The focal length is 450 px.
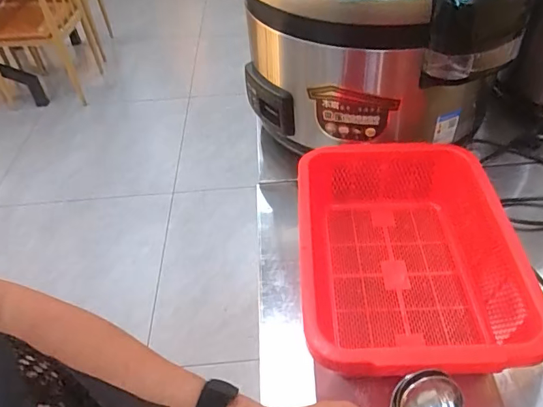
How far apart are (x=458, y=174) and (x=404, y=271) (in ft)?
0.56

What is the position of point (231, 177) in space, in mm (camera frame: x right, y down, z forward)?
(-180, -119, 2050)

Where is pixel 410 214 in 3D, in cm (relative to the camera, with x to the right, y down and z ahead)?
(21.4, 1.7, 67.6)

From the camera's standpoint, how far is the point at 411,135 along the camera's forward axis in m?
0.74

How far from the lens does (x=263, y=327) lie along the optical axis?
1.998 feet

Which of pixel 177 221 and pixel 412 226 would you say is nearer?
pixel 412 226

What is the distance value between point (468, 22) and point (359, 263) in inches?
13.67

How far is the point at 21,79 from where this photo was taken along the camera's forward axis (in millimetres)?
2556

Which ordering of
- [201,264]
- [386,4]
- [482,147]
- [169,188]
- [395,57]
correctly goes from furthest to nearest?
[169,188]
[201,264]
[482,147]
[395,57]
[386,4]

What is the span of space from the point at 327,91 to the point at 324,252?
237 mm

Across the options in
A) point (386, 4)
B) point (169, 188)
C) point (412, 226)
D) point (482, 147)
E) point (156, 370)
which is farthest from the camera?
point (169, 188)

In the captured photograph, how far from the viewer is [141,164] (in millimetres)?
2060

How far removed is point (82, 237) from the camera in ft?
6.12

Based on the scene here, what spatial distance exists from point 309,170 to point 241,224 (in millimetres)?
1232

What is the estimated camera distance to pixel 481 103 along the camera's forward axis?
70.8cm

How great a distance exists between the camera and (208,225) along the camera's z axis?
183.4 centimetres

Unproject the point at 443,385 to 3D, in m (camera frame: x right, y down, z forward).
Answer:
(0.142, 0.151, 0.365)

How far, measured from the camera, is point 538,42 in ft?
2.55

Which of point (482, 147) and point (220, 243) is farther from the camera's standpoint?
point (220, 243)

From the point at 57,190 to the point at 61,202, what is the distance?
0.09 meters

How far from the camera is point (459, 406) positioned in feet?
1.19

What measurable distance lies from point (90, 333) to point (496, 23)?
561mm

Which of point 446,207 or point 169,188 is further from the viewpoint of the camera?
point 169,188
